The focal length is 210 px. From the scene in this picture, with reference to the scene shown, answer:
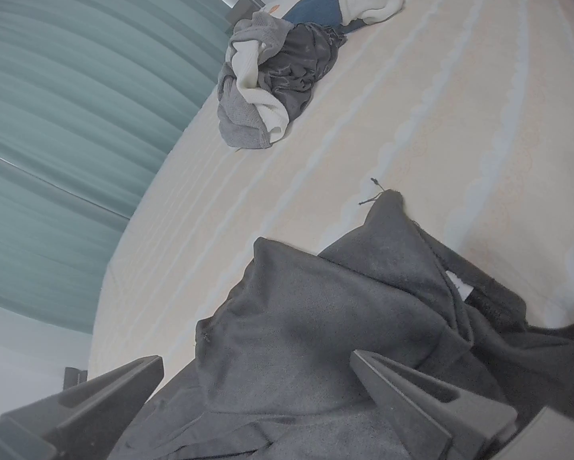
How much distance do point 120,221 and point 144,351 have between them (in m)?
1.48

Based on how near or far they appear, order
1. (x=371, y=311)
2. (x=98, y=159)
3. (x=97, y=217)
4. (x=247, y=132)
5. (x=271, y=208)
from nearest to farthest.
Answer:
(x=371, y=311) → (x=271, y=208) → (x=247, y=132) → (x=98, y=159) → (x=97, y=217)

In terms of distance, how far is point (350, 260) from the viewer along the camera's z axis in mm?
133

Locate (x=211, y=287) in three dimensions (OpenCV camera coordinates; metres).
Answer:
(-0.092, 0.070, 0.237)

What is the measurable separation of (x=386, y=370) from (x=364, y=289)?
54 mm

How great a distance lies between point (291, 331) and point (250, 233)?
4.95 inches

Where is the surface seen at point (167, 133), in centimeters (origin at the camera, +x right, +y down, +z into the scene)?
(-80.1, -69.9, 123.6)

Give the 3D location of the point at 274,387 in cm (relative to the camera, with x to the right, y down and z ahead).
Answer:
(-0.5, 10.2, 11.3)

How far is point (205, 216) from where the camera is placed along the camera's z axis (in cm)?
32.8

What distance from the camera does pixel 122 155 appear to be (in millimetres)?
1121

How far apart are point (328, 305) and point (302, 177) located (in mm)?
140

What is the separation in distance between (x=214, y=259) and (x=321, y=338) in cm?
18.4

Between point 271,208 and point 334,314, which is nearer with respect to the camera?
point 334,314

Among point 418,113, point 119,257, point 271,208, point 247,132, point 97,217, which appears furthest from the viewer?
point 97,217

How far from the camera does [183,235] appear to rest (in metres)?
0.36

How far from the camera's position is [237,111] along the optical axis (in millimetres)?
282

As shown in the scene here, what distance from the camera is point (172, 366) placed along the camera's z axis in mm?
217

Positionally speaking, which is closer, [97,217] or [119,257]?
[119,257]

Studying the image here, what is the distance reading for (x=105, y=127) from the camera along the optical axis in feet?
3.21

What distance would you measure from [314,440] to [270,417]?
33mm

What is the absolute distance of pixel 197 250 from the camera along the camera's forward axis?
0.977 feet

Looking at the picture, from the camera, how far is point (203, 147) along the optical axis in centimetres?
54.3

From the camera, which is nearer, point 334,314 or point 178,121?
point 334,314
